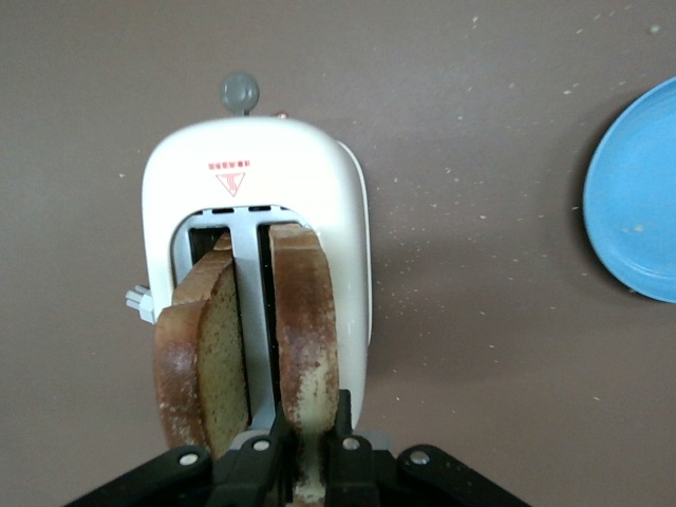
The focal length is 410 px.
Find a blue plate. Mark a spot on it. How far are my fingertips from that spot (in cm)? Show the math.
Where the fingertips would meet: at (316, 412), depth: about 16.4 cm
Blue plate: at (630, 185), depth: about 35.9 cm
Forward = object depth - fingertip depth = 35.9 - 16.4 = 19.5 cm
Right of the fingertips: about 26.6 cm
Down from the fingertips: about -12.7 cm
Straight-line distance = sqrt(forward^2 + right^2 + down^2) = sqrt(19.5^2 + 26.6^2 + (-12.7)^2) = 35.3 cm
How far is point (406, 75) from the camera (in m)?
0.363
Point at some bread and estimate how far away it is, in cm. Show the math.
Pixel: (303, 293)
Edges: (280, 366), (337, 361)
Apparent span = sqrt((337 - 280)^2 + (366 - 361)^2) = 57 px
Physical span: about 2.0 cm
Depth = focal length * physical span / apparent span = 410 * 2.0 / 57 = 14.4 cm
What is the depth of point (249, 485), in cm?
9.3
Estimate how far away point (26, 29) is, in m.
0.378
